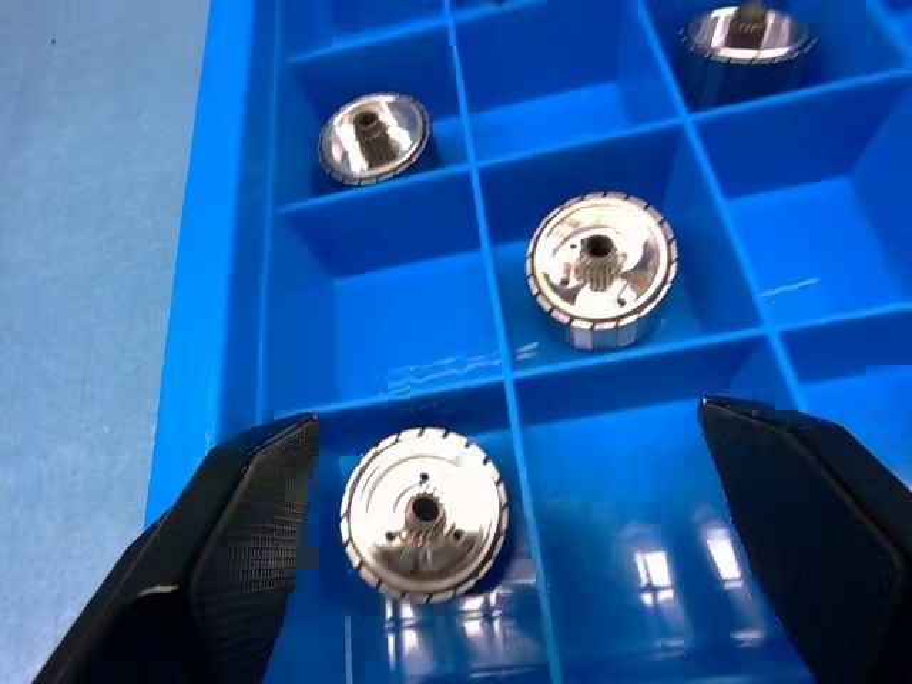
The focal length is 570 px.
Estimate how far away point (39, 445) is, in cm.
18.4
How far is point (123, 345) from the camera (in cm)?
19.3
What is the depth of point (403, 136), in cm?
16.5
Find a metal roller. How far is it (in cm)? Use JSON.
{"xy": [603, 252], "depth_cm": 14.6}
